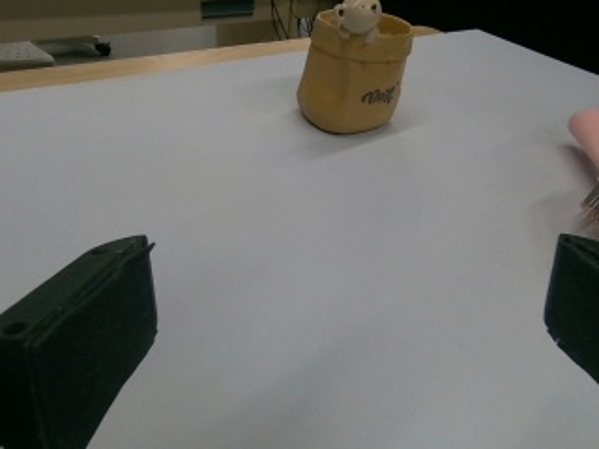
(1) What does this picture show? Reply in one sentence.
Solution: A pair of dark gripper fingers is over a pale tabletop, with a tan container holding a small light-coloured figure near the back and a pink object partly in view at the right edge.
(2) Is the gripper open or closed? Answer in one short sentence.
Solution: The gripper is open.
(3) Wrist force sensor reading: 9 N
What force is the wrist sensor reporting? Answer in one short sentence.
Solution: The wrist force sensor reads 9 N.
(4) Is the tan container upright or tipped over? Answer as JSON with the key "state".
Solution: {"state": "upright"}
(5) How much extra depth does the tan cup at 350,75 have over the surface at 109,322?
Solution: Approx. 8.8 inches
